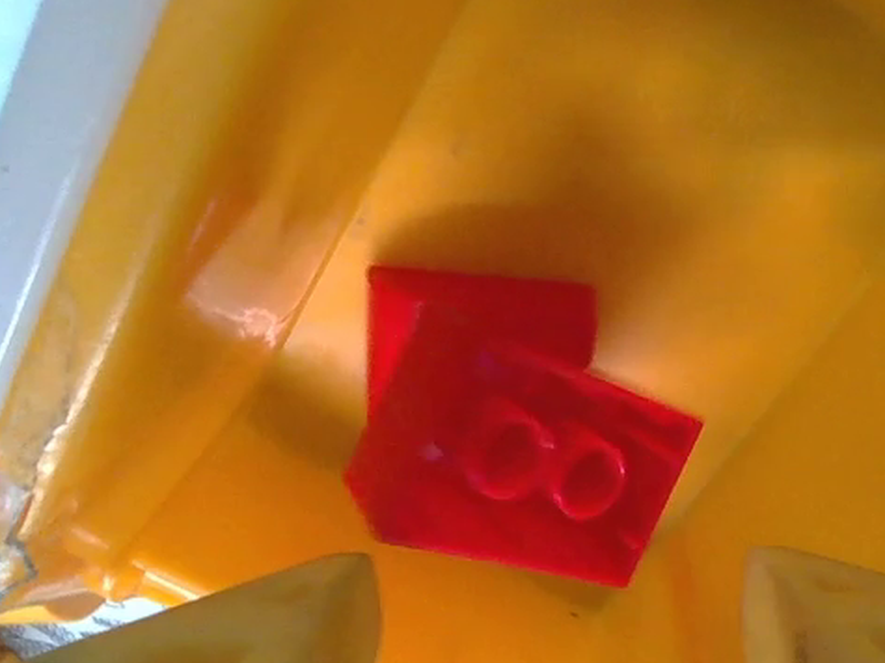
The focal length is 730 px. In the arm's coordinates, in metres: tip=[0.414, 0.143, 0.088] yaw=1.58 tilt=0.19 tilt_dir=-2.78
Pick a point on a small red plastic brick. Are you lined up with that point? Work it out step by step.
Small red plastic brick: pixel (502, 455)
Going straight down, the gripper lands at: (576, 386)
Error right in the picture ≈ -0.009 m
Error up in the picture ≈ 0.010 m (measured parallel to the ground, though from here the point appears below the landing spot)
Picture right, in the arm's axes = (cos(yaw), sin(yaw)) = (cos(1.58), sin(1.58)) = (-0.009, 1.000)
Picture up, in the arm's axes = (-sin(yaw), cos(yaw)) = (-1.000, -0.009)
Move = error right · picture right + error up · picture up = -0.009 · (-0.009, 1.000) + 0.010 · (-1.000, -0.009) = (-0.010, -0.009) m
New position = tip + move = (0.414, 0.143) + (-0.010, -0.009) = (0.404, 0.134) m
Distance to move = √((-0.010)² + (-0.009)²) = 0.013 m
Lined up (within 0.02 m)? 0.013 < 0.02, so yes
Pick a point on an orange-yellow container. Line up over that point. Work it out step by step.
Orange-yellow container: pixel (813, 107)
Going straight down, the gripper lands at: (576, 386)
Error right in the picture ≈ 0.048 m
Error up in the picture ≈ 0.059 m
Picture right, in the arm's axes = (cos(yaw), sin(yaw)) = (cos(1.58), sin(1.58)) = (-0.009, 1.000)
Picture up, in the arm's axes = (-sin(yaw), cos(yaw)) = (-1.000, -0.009)
Move = error right · picture right + error up · picture up = 0.048 · (-0.009, 1.000) + 0.059 · (-1.000, -0.009) = (-0.059, 0.047) m
New position = tip + move = (0.414, 0.143) + (-0.059, 0.047) = (0.355, 0.190) m
Distance to move = √((-0.059)² + 0.047²) = 0.075 m
Lined up before moving (within 0.02 m)? 0.075 ≥ 0.02, so no
